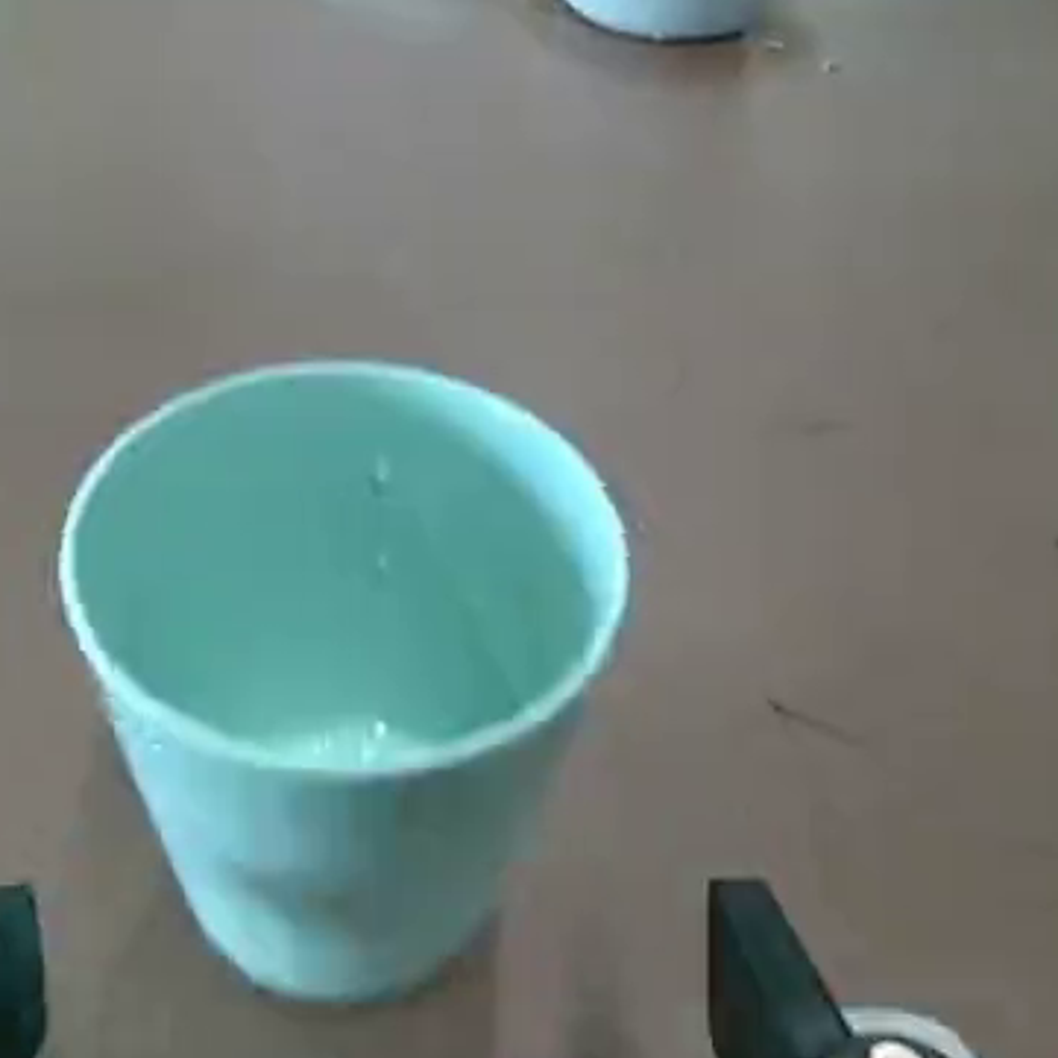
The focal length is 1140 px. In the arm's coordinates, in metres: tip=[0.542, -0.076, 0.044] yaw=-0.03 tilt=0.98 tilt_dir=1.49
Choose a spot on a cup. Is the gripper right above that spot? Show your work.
Cup: at (341, 575)
Spot straight below the gripper: (384, 888)
Gap right in the image ≈ -0.010 m
Gap up in the image ≈ 0.060 m
Image right, in the arm's axes = (cos(yaw), sin(yaw)) = (cos(-0.03), sin(-0.03)) = (1.000, -0.030)
Image up, in the arm's axes = (-sin(yaw), cos(yaw)) = (0.030, 1.000)
Move = gap right × image right + gap up × image up = -0.010 × (1.000, -0.030) + 0.060 × (0.030, 1.000) = (-0.008, 0.060) m
New position = tip + move = (0.542, -0.076) + (-0.008, 0.060) = (0.534, -0.016) m
Distance to move = √((-0.008)² + 0.060²) = 0.061 m
Lined up (within 0.02 m)? 0.061 ≥ 0.02, so no
